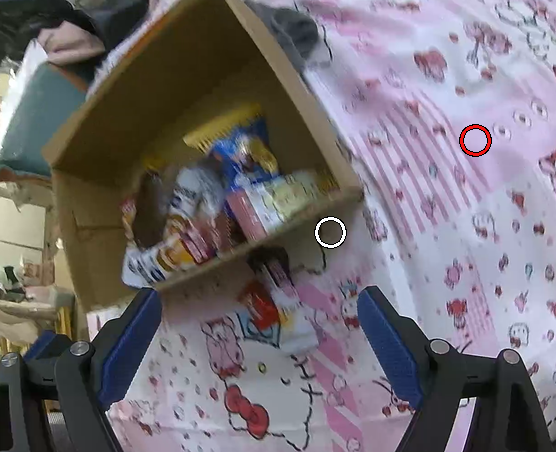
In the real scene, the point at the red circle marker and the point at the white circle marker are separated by 13.7 cm, point to point.
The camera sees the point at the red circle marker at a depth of 15.9 cm.
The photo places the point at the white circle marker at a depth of 22.4 cm.
